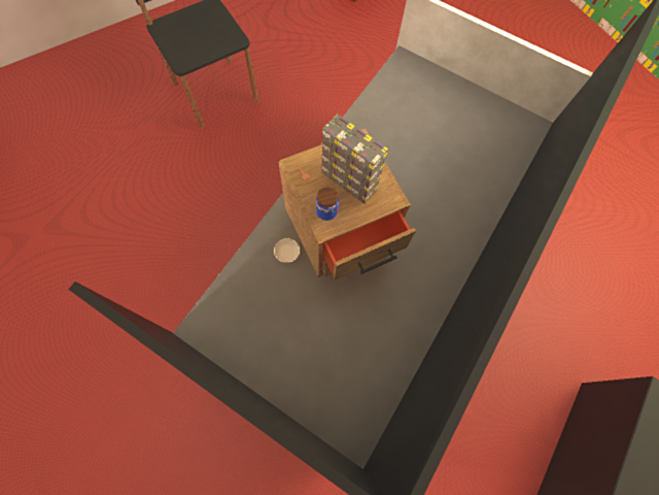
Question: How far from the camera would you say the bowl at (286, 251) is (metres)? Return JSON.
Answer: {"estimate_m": 1.51}

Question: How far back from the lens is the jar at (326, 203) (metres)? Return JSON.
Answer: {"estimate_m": 1.12}

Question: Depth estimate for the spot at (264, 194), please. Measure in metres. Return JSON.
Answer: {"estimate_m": 2.43}

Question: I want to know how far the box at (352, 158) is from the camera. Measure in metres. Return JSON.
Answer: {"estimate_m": 1.08}

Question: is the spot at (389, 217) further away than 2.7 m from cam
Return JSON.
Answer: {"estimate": false}

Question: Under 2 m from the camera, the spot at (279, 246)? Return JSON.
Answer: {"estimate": true}

